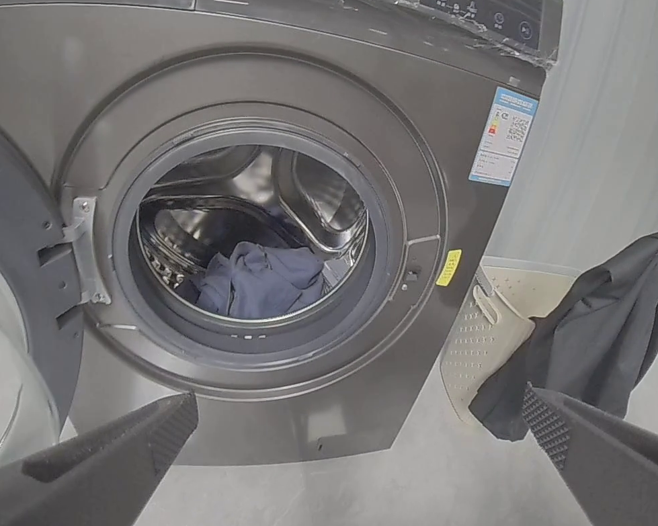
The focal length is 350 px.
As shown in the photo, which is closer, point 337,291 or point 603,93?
point 337,291

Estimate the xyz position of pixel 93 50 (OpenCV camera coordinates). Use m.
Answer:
(-0.206, -0.175, 0.232)

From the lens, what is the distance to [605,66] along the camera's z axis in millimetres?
875

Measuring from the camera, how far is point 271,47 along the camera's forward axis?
263 mm

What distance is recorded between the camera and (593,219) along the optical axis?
1249mm

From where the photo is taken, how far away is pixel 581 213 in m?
1.21

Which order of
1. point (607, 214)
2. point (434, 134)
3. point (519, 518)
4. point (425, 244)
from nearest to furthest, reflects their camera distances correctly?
point (434, 134), point (425, 244), point (519, 518), point (607, 214)

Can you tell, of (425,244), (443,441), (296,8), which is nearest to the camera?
(296,8)

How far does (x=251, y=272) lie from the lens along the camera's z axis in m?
0.61

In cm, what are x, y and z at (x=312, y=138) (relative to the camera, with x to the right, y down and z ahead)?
(-1.7, -11.9, 32.3)

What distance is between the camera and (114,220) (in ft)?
1.07

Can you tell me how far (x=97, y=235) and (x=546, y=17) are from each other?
540 millimetres

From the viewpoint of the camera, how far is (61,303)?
30.2 centimetres

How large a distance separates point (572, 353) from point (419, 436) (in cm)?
45.6

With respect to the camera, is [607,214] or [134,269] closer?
[134,269]

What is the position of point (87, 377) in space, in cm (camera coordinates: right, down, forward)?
(-33.6, 16.6, 42.8)

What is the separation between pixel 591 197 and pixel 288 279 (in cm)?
128.7

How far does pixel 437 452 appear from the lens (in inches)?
28.40

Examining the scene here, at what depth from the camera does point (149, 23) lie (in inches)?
9.07

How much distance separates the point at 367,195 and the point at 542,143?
0.97m

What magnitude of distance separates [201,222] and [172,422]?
62.2cm

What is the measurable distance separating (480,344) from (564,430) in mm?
724

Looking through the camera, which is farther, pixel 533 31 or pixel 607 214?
pixel 607 214
